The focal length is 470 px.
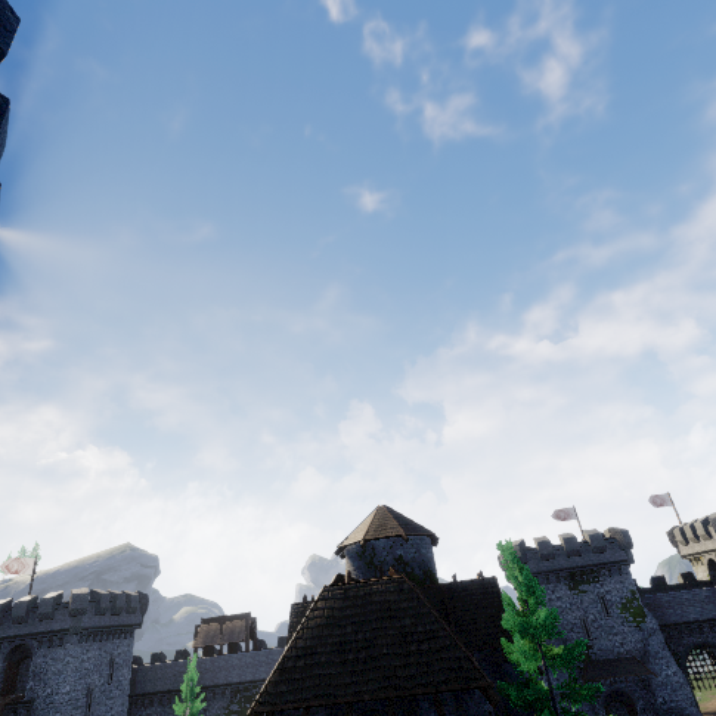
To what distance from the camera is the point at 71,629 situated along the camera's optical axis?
1620 inches

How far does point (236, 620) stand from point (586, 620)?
1461 inches

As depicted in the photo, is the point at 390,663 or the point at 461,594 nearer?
the point at 390,663

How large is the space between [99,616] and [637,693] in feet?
162

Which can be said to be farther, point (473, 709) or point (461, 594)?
point (461, 594)

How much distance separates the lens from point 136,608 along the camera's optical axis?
161ft

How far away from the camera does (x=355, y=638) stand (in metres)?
15.4

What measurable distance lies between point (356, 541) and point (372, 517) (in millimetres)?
2191

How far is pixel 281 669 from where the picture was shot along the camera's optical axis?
1502 centimetres

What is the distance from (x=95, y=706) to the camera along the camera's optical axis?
1672 inches

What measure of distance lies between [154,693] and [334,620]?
48424 millimetres

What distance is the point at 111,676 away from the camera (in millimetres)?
45055

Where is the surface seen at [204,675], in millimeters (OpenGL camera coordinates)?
(-16429, -33843, -50506)

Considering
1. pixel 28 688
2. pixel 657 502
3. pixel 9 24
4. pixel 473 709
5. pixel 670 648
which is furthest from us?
pixel 657 502

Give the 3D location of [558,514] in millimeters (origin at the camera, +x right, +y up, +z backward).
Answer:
(24537, -19141, -58551)

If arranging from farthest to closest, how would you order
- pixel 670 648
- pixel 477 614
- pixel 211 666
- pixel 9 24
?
1. pixel 211 666
2. pixel 670 648
3. pixel 477 614
4. pixel 9 24

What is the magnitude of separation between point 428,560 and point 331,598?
1294 centimetres

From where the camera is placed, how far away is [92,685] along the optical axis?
4235 centimetres

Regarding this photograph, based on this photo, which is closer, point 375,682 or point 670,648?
point 375,682

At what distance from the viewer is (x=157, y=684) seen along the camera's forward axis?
50.8 metres

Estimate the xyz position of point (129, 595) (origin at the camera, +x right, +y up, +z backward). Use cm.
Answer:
(-2373, -2458, -4877)

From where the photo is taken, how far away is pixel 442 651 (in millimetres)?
14597

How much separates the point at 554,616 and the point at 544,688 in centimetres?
232
